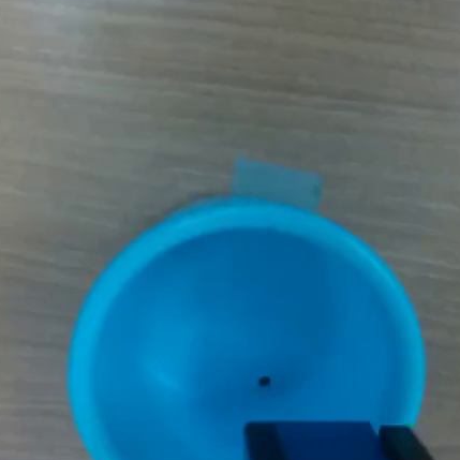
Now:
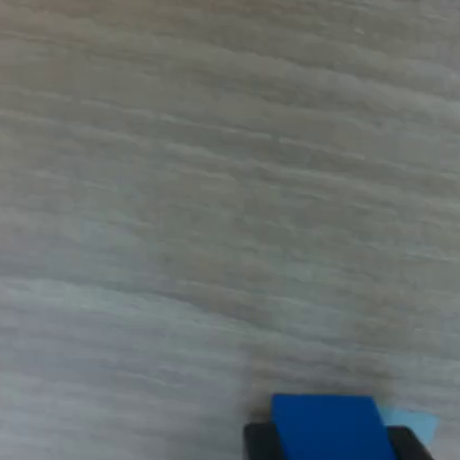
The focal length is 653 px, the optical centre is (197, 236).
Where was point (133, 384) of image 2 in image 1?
out of view
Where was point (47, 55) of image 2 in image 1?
out of view
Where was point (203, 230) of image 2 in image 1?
out of view
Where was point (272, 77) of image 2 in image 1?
out of view
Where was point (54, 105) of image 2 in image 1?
out of view
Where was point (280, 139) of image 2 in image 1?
out of view
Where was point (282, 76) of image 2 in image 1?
out of view
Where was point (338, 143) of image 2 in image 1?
out of view
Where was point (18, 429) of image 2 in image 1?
out of view
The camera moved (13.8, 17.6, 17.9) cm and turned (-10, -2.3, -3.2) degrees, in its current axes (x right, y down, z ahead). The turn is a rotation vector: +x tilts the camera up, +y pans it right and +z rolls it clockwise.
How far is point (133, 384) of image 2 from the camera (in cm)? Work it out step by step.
In image 1: out of view, so can't triangulate
Estimated depth: about 16.6 cm
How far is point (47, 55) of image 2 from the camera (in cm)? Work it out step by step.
In image 1: out of view, so can't triangulate
Estimated depth: about 13.6 cm
